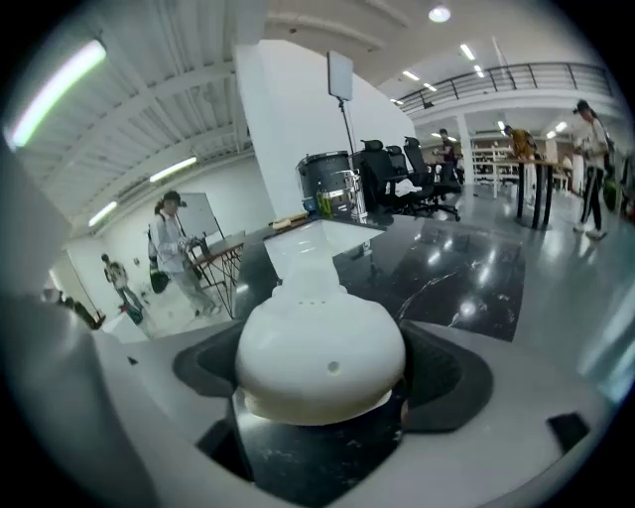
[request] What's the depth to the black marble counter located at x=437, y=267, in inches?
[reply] 7.6in
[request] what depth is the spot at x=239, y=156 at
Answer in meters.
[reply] 3.676m
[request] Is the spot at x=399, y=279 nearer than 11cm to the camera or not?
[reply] no
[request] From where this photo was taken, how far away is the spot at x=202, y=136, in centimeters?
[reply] 233.0cm
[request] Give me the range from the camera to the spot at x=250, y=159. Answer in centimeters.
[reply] 391.0cm
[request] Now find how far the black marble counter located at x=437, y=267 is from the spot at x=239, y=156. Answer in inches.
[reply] 201.6in
